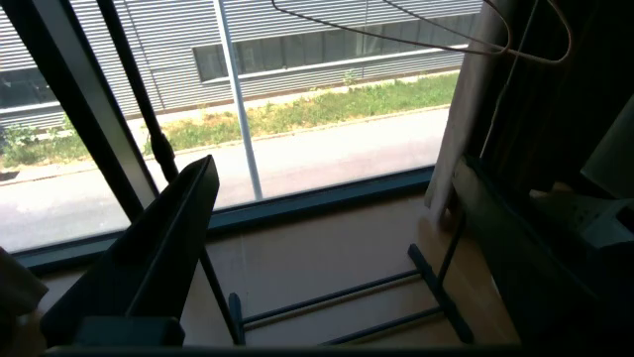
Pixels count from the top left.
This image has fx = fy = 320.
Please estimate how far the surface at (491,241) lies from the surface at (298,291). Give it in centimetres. approx. 113.5 centimetres
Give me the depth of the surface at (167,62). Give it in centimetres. approx. 99.6 centimetres
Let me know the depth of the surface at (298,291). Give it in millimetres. approx. 1201 millimetres
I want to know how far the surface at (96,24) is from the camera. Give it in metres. approx. 0.868 metres
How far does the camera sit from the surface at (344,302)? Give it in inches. approx. 45.5 inches
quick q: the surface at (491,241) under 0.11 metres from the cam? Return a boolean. false
